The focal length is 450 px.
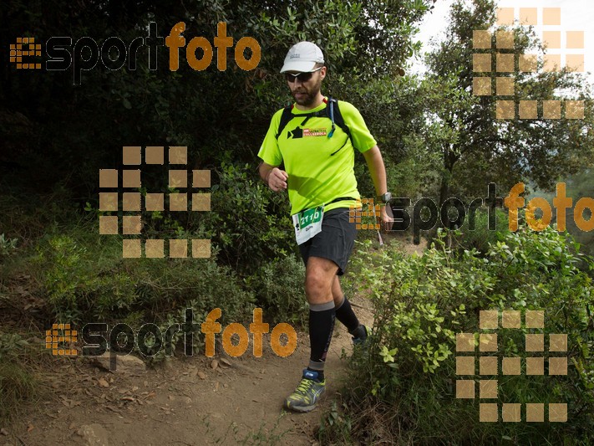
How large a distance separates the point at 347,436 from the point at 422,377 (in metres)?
0.64

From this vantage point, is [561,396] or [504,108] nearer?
[561,396]

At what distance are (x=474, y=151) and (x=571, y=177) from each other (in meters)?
12.3

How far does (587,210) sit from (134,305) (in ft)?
72.2

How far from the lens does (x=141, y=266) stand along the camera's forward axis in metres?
4.25

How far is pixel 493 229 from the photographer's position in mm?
8854

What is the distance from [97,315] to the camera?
12.4ft

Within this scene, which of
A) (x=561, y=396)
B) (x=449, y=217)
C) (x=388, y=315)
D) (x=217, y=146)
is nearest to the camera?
(x=561, y=396)

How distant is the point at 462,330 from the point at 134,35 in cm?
437

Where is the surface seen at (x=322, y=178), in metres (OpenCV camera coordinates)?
(0.18, -0.32, 3.21)

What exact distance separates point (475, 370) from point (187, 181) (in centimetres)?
357

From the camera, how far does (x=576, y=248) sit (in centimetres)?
318

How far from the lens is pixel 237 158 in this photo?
18.6 feet

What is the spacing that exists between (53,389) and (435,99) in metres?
6.58

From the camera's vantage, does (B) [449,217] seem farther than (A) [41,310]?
Yes

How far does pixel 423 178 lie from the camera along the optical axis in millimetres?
13505

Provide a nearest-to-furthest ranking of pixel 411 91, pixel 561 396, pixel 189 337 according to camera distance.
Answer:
pixel 561 396 → pixel 189 337 → pixel 411 91

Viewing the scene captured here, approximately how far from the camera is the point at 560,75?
47.4 ft

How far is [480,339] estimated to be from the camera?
2.98 metres

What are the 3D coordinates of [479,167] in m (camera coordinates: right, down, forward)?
(6.64, -2.00, 16.03)

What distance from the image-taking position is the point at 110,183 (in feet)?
16.7

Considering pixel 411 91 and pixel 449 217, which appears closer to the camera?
pixel 411 91

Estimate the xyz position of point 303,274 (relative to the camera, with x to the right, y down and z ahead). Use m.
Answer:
(0.08, 0.58, 5.11)
